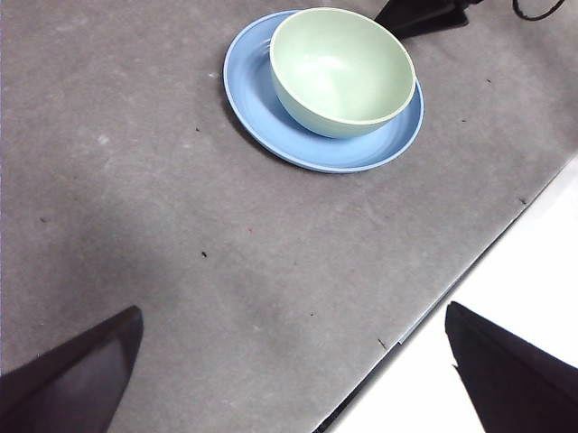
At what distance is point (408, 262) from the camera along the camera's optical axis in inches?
14.24

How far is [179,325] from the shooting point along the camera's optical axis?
11.91 inches

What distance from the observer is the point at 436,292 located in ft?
1.160

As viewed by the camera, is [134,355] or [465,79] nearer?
[134,355]

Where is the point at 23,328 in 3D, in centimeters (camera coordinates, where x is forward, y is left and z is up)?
(28.2, 18.7, -7.7)

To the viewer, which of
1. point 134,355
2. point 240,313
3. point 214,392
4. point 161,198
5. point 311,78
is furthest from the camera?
point 311,78

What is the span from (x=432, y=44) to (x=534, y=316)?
0.328 meters

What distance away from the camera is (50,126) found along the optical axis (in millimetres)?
353

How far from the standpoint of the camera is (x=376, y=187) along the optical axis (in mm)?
390

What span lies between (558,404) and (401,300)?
275 mm

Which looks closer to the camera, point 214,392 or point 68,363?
point 68,363

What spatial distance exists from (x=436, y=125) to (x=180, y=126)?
0.869ft

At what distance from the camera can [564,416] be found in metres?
0.074

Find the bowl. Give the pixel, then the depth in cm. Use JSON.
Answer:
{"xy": [340, 70], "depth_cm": 42.6}

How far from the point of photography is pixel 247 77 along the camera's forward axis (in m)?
0.404

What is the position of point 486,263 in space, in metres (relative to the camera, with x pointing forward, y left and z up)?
(0.377, -0.174, -0.043)

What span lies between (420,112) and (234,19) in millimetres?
226

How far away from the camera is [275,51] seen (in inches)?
14.62
